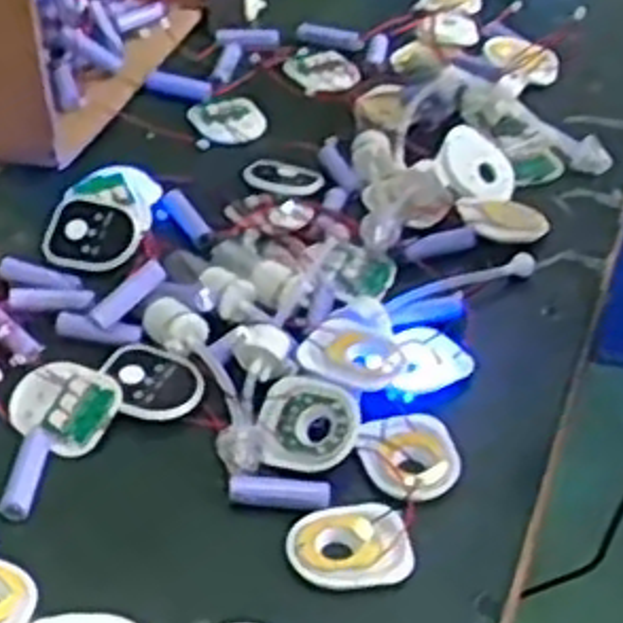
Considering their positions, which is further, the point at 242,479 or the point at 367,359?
the point at 367,359

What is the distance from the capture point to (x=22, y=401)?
2.095 ft

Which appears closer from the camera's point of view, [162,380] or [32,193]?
[162,380]

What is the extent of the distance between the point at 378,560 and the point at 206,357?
0.16 m

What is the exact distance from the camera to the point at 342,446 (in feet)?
1.99

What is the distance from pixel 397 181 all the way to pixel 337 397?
0.21m

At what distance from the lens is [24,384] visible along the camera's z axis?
640 mm

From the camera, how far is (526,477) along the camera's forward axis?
0.61 meters

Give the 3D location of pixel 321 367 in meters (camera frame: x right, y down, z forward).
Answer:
(0.005, 0.030, 0.641)

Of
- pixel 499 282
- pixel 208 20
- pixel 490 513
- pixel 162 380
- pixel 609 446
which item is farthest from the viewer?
pixel 609 446

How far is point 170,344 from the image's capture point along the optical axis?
0.67 meters

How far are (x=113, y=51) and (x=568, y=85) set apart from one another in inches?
13.52

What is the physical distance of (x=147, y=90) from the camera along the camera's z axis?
896 mm

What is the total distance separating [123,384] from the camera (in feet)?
2.14

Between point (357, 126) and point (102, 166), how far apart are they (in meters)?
0.18

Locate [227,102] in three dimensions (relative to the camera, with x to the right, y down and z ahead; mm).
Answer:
(-61, -150, 877)

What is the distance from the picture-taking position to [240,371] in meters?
0.66

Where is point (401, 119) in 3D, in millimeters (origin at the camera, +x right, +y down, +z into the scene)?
(61, -131, 834)

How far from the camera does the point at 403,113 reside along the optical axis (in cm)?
83.5

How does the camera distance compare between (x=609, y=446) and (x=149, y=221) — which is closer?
(x=149, y=221)

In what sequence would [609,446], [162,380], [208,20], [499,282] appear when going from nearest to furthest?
[162,380], [499,282], [208,20], [609,446]

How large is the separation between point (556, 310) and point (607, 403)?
749 millimetres

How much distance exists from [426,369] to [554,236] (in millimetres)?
151
